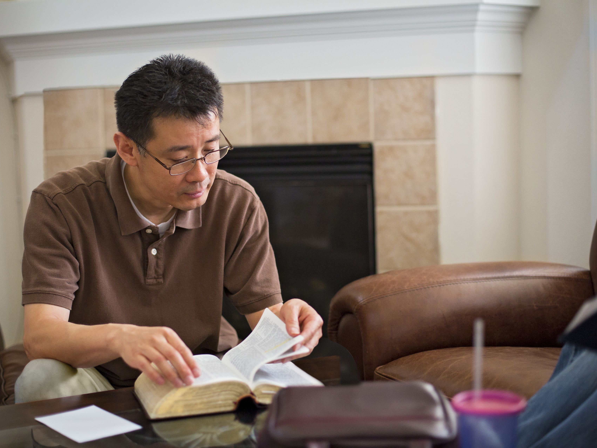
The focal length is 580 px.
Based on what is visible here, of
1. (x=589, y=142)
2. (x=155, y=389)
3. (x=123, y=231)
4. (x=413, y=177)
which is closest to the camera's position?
(x=155, y=389)

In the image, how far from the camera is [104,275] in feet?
4.19

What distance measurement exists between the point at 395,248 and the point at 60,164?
1365 mm

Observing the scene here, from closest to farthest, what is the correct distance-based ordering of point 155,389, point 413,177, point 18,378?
point 155,389 < point 18,378 < point 413,177

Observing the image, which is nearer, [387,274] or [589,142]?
[387,274]

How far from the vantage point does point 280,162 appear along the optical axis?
2243 mm

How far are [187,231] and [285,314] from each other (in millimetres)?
409

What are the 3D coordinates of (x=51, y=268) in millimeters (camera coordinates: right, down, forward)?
(-510, 92, 1186)

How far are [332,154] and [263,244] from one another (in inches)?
35.3

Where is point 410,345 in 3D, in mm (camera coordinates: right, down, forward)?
(256, 276, 1328)

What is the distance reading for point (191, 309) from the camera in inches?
52.9

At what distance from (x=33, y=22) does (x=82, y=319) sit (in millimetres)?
1443

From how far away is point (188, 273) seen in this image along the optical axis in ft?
4.42

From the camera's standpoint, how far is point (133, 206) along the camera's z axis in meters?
1.30

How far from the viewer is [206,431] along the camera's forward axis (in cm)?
82

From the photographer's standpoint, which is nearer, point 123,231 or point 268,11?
point 123,231

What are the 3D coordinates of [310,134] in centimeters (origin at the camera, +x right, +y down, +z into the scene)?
(5, -34, 222)

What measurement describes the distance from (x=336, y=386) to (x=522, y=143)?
71.1 inches

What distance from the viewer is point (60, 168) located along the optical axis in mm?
2302

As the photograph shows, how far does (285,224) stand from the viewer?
2.27 meters

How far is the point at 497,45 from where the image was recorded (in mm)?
2153

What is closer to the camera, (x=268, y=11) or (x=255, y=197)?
(x=255, y=197)

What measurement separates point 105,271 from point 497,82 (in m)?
1.61
